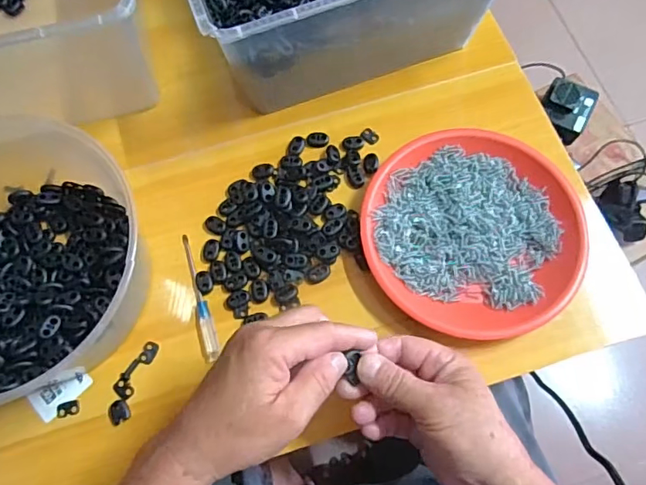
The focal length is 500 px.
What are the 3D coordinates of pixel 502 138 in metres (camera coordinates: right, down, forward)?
(0.170, -0.098, 0.477)

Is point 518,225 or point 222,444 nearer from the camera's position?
point 222,444

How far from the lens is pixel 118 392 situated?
1.411ft

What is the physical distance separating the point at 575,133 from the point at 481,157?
0.39 metres

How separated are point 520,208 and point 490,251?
53 millimetres

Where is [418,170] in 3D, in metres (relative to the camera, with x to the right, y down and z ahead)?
(0.091, -0.069, 0.480)

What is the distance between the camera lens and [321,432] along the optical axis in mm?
415

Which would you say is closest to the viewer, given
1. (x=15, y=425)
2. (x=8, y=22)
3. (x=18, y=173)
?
(x=15, y=425)

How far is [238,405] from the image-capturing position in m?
0.29

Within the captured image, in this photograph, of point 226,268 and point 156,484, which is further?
point 226,268

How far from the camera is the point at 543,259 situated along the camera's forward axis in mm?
451

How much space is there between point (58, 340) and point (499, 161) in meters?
0.42

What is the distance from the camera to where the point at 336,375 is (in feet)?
1.10

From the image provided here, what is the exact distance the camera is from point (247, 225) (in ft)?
1.55

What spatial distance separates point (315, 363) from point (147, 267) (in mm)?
214

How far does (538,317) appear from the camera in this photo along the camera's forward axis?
423 millimetres

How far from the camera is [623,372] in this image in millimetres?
893

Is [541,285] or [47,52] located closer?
[541,285]

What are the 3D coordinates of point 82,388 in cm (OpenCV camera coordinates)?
(-20.7, 12.6, 43.3)

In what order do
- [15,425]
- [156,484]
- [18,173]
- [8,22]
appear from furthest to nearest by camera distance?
[8,22] > [18,173] > [15,425] > [156,484]

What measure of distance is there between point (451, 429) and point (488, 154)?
0.27 metres

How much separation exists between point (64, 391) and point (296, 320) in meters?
0.23

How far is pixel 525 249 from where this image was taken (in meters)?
0.46
